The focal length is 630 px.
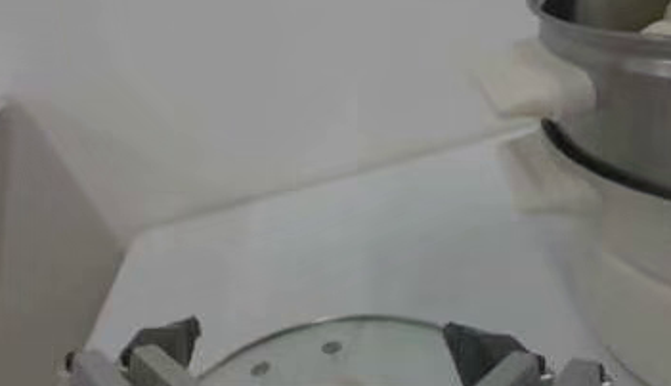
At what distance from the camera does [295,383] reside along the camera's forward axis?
432mm

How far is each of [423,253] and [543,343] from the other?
14.6 cm

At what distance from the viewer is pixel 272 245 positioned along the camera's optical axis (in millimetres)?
627

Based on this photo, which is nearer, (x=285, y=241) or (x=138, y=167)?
(x=285, y=241)

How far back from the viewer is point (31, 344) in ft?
2.705

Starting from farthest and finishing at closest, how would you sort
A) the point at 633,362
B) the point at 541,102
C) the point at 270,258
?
the point at 270,258
the point at 633,362
the point at 541,102

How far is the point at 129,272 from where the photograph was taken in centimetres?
65.4

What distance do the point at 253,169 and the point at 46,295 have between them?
32.7 cm

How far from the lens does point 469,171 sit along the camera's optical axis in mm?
650

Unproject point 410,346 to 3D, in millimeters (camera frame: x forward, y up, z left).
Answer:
(450, -108, -52)

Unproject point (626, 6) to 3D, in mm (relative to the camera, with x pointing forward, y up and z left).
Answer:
(413, 120, -187)

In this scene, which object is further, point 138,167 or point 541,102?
point 138,167

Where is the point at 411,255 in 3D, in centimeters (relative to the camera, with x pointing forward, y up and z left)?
(55.5, -5.4, -6.5)

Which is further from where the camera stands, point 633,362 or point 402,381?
point 402,381

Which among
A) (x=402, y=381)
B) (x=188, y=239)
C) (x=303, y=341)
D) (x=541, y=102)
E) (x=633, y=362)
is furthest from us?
(x=188, y=239)

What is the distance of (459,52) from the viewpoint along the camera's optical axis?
663 mm

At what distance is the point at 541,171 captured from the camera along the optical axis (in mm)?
357

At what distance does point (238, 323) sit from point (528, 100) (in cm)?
32.7

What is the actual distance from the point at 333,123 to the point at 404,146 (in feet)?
0.275

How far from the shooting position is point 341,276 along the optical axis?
553 millimetres

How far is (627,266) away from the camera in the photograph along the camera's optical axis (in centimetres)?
34.1

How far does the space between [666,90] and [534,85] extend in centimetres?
6.4

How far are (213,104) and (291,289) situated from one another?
0.242 m
